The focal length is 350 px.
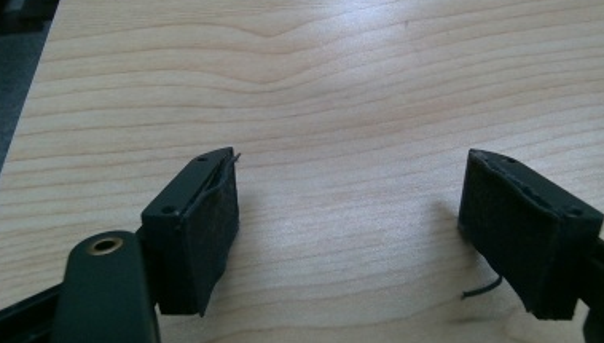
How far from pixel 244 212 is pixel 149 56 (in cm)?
10.9

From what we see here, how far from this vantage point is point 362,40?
18.6 centimetres

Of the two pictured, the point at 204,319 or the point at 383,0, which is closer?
the point at 204,319

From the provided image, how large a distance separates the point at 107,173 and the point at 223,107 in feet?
0.196

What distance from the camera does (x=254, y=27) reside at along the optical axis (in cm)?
19.5

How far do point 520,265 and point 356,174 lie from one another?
0.077 meters

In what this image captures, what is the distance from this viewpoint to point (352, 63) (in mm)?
179

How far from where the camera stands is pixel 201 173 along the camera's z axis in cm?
9.2

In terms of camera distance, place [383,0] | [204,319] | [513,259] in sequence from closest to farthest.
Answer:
[513,259]
[204,319]
[383,0]

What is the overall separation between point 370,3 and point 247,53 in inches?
3.07

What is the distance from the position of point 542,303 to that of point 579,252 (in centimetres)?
1.5

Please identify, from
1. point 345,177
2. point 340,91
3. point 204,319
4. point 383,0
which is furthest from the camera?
point 383,0

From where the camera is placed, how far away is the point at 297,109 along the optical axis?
0.551 feet

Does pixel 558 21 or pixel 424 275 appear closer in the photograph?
pixel 424 275

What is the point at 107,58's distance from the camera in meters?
0.191

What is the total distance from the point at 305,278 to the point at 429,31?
147mm

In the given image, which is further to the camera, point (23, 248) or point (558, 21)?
point (558, 21)

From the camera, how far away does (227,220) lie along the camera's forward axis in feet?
0.322

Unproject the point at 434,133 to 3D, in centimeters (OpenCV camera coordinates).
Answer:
(6.1, -1.8, 15.7)

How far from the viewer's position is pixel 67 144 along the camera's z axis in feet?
0.545

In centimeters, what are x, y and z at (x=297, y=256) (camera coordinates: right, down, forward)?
(-0.2, 3.3, 13.6)

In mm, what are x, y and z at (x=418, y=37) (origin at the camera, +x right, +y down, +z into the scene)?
(63, -73, 184)

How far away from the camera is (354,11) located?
0.196m
